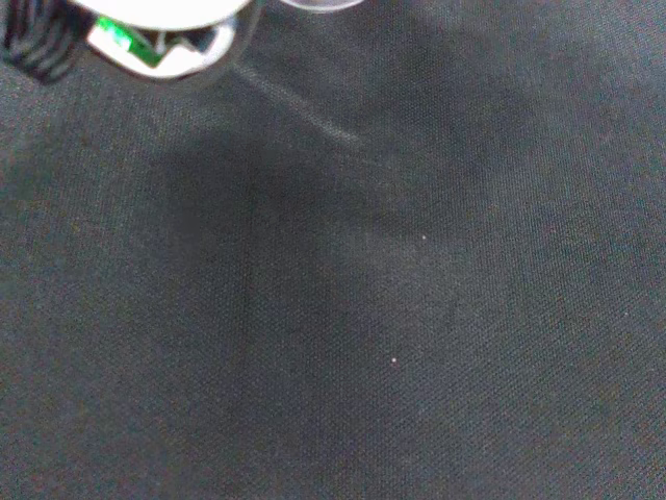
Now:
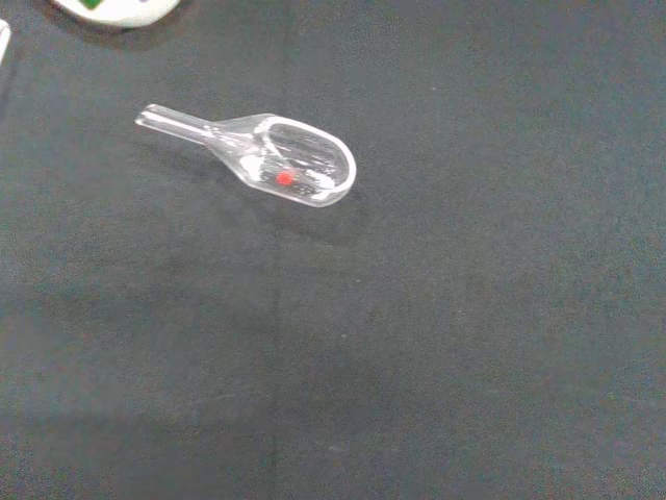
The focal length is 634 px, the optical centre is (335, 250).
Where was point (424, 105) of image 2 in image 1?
out of view
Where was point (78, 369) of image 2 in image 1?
out of view
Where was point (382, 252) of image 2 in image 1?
[461, 178]
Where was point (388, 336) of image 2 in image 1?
[476, 356]
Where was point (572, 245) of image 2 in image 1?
out of view
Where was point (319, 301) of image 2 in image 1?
[336, 273]
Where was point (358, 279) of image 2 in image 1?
[415, 231]
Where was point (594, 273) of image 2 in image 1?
out of view
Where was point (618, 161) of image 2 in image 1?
out of view
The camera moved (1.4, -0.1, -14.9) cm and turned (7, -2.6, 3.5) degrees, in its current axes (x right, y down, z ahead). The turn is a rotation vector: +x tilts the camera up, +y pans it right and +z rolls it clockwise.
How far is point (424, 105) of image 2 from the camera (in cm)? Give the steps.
Same point in image 1: out of view, so can't triangulate
Depth by eye ~ 35.5 cm
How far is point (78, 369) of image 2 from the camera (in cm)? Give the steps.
Same point in image 1: out of view, so can't triangulate
Depth by eye ~ 25.7 cm
